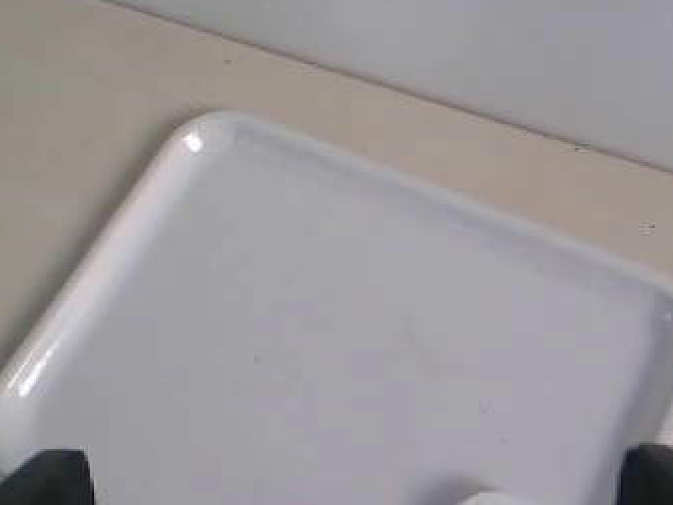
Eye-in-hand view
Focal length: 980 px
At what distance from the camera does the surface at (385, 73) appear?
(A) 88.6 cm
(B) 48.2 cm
(B)
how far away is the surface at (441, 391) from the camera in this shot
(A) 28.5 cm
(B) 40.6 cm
(B)
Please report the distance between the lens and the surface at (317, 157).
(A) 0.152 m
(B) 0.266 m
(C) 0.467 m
(C)
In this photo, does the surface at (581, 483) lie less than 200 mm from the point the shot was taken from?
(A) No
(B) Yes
(A)
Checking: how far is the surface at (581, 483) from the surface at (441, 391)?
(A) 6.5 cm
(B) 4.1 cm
(A)
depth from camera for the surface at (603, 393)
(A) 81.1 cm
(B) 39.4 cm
(B)
